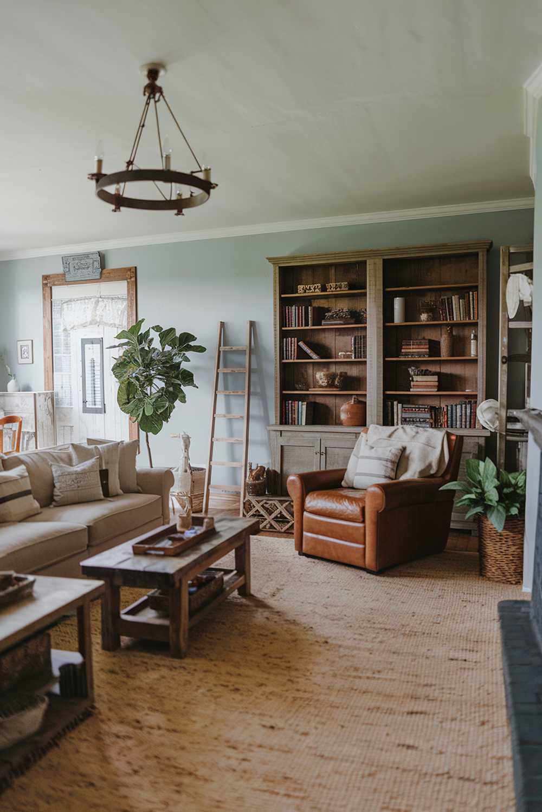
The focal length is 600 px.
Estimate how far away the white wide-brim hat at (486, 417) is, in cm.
465.6
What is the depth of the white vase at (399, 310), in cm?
548.0
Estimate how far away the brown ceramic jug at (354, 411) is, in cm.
558.2
